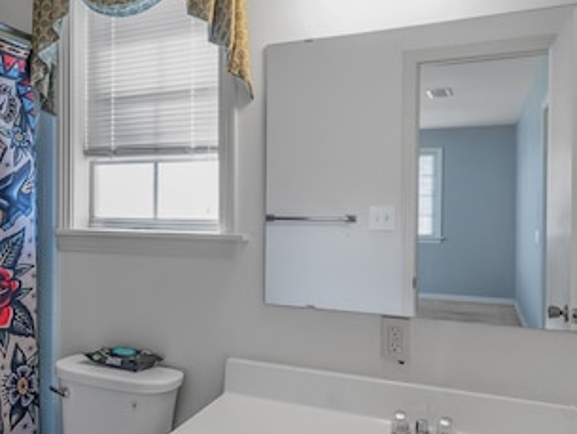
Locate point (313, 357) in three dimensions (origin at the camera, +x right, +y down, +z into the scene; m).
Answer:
(0.06, 0.40, 1.53)

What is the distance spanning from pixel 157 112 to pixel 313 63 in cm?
56

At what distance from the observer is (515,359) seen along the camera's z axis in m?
1.41

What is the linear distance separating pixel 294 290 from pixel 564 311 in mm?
638

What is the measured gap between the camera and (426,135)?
147 cm

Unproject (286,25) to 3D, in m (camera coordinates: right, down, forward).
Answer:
(-0.02, -0.55, 1.56)

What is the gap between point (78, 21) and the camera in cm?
180

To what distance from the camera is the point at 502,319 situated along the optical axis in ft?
4.69

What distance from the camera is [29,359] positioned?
5.55 ft

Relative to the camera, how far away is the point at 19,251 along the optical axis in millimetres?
1642

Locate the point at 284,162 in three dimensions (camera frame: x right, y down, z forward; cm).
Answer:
(-2, -16, 156)

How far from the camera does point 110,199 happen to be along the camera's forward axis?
6.07 feet

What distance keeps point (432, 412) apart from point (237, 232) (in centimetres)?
70

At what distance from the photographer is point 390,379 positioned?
4.82 feet

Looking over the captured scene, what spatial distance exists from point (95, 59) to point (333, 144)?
0.93m

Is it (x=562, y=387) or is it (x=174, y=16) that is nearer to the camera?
(x=562, y=387)

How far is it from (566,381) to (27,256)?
1.57 meters

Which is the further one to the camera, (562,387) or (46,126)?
(46,126)

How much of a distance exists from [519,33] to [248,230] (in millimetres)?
833

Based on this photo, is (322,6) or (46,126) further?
(46,126)

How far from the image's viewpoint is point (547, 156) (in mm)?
1406
